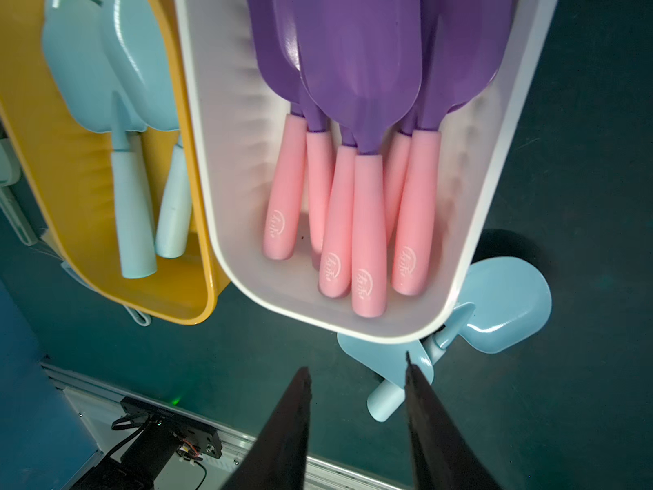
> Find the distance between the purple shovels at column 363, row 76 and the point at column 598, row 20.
4.8 inches
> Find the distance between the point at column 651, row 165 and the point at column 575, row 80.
2.5 inches
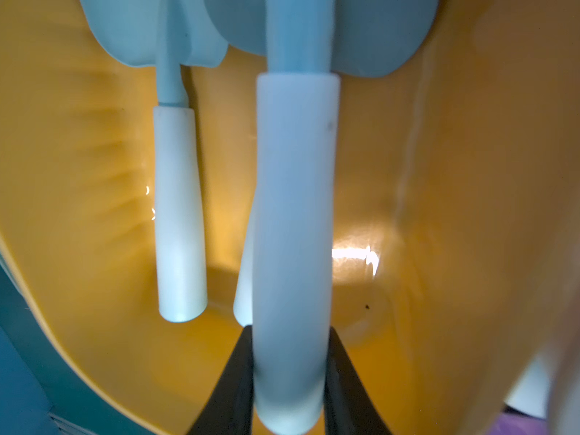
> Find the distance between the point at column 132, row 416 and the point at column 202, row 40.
6.0 inches
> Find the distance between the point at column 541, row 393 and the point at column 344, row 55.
5.5 inches
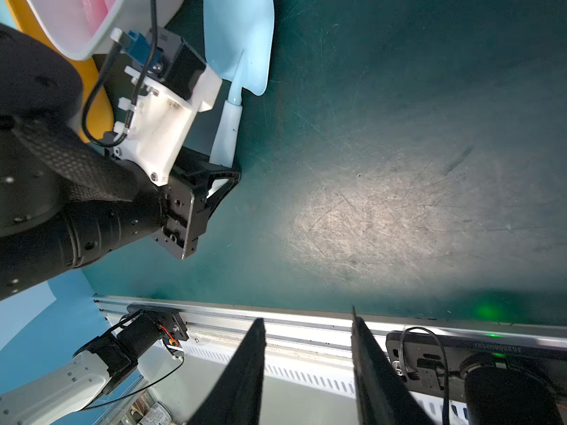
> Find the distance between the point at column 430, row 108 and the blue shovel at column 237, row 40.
6.7 inches
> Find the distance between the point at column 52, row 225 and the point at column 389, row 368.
6.7 inches
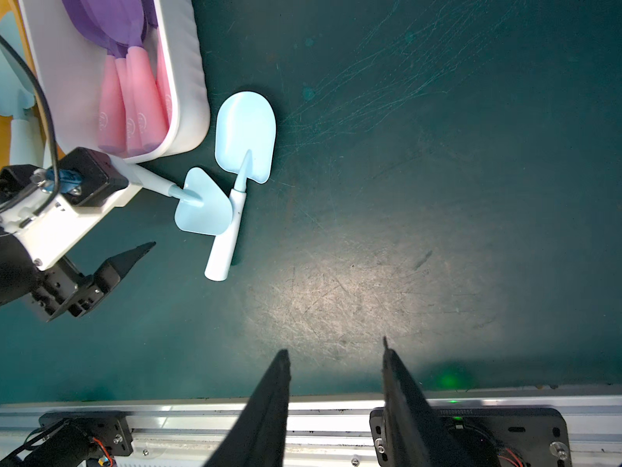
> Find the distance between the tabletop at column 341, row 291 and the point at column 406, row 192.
4.9 inches
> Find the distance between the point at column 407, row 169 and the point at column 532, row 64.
5.1 inches
